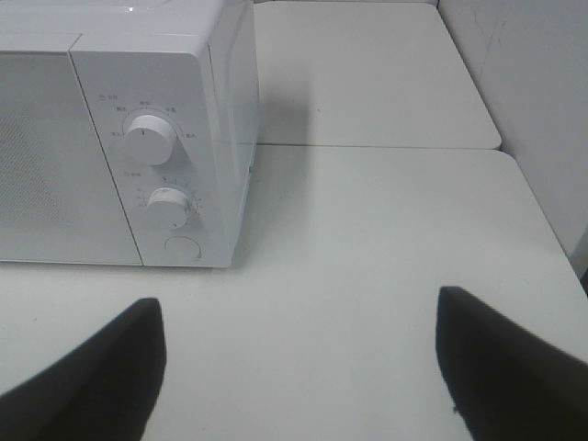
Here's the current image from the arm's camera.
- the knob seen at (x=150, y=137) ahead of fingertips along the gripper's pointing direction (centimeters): 23.8
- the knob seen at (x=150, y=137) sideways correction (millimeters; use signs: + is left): 102
